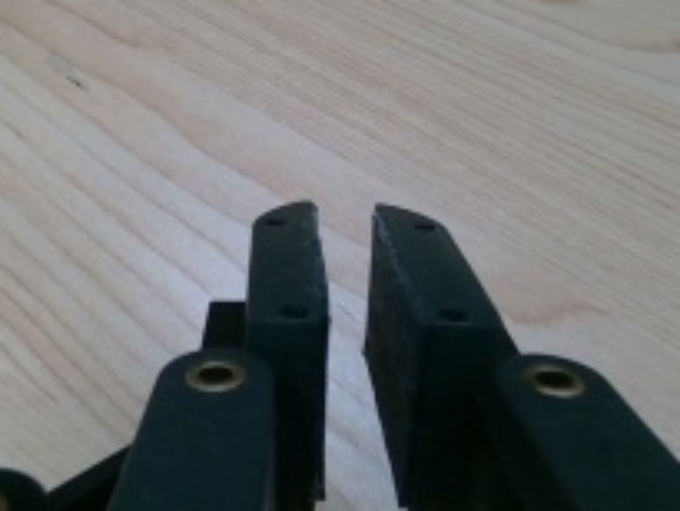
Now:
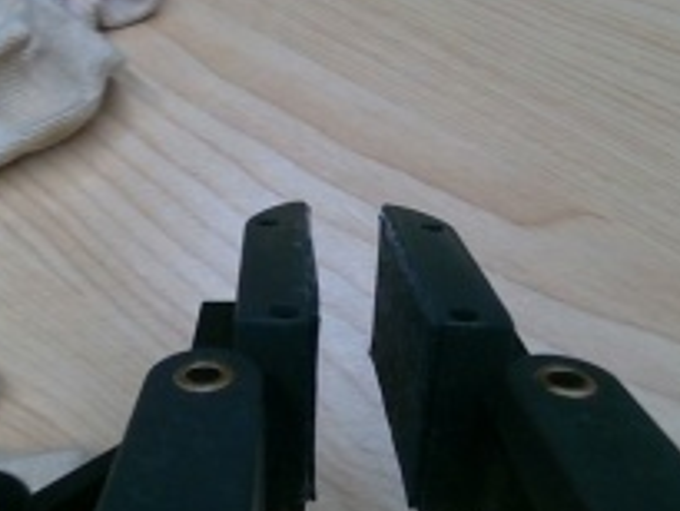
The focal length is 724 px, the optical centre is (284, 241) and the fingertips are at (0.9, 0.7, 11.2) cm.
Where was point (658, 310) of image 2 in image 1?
[665, 418]
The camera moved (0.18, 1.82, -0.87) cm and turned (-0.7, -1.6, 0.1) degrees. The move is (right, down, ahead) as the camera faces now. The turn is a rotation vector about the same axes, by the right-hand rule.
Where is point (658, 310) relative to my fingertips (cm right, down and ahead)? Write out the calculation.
Same point in image 1: (665, 418)
Lens distortion: small
Without the rotation = (665, 418) rotated by (0.7, 1.6, -0.1) degrees = (690, 411)
Disparity in y = 411 - 310 = 101 px
Pixels from centre = 411 - 241 = 170 px
Depth = (focal length · move down - pixels from centre · move ahead) / disparity = (724 · 1.82 - 170 · (-0.87)) / 101 = (1317.68 - (-147.9)) / 101 = 1465.58 / 101 = 14.5 cm
Right of the camera = (x - centre x) · depth / focal length = (658 - 284) · 14.5 / 724 = 7.5 cm
Down from the camera = (y - centre y) · depth / focal length = (310 - 241) · 14.5 / 724 = 1.4 cm
Offset = (right, down, depth) - fingertips = (7.5, 1.4, 14.5) - (0.9, 0.7, 11.2) = (6.6, 0.7, 3.3) cm
Between the fingers? no
